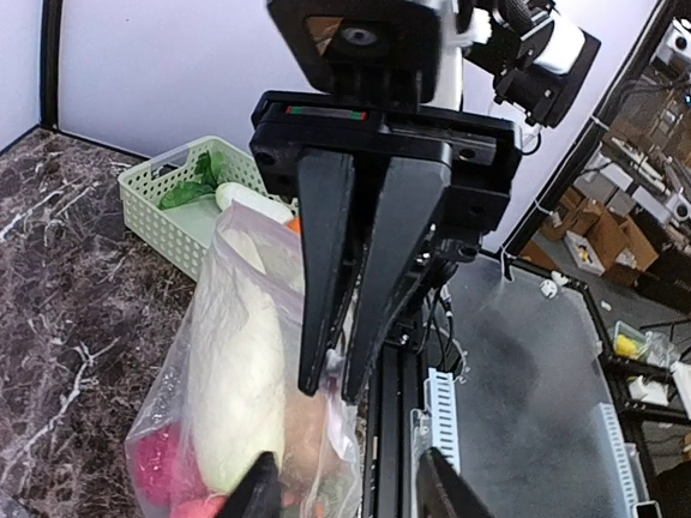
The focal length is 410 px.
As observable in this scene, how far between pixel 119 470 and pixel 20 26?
72.5 cm

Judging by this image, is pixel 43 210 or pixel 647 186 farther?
pixel 647 186

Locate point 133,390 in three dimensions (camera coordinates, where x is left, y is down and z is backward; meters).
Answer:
(0.228, 0.143, -0.390)

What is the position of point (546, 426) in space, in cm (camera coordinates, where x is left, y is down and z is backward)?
(-31.1, 25.9, -55.0)

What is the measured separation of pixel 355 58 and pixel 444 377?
534mm

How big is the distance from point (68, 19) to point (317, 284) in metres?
0.810

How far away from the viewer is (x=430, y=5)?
0.063 metres

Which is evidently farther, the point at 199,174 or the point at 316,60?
the point at 199,174

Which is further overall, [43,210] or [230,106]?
[230,106]

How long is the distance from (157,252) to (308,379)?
19.00 inches

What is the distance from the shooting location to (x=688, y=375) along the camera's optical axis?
712mm

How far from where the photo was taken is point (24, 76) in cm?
55.3

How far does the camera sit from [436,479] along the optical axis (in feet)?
0.251

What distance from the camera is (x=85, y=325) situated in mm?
416

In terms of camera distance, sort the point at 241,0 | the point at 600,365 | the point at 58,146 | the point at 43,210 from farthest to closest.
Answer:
the point at 600,365 > the point at 58,146 > the point at 241,0 > the point at 43,210

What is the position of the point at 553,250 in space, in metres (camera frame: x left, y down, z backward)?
(-1.521, -0.060, -2.749)

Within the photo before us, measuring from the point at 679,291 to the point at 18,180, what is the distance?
4.245m

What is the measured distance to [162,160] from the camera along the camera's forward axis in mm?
557

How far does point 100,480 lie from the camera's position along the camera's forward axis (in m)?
0.308

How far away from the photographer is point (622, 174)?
64.0cm

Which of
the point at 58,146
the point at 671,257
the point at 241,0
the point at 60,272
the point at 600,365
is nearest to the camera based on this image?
the point at 60,272

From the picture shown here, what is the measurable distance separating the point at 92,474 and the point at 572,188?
11.286 ft

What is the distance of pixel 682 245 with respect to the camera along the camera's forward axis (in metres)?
2.636
